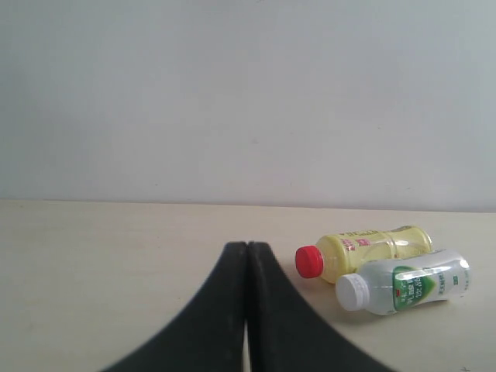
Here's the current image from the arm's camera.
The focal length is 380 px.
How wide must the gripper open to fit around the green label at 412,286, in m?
0.042 m
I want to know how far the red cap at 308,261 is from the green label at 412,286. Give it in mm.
122 mm
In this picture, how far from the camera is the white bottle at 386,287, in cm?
43.6 cm
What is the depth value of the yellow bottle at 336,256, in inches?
19.2 in
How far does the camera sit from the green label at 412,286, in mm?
446 mm
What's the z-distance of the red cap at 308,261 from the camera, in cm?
49.1 cm
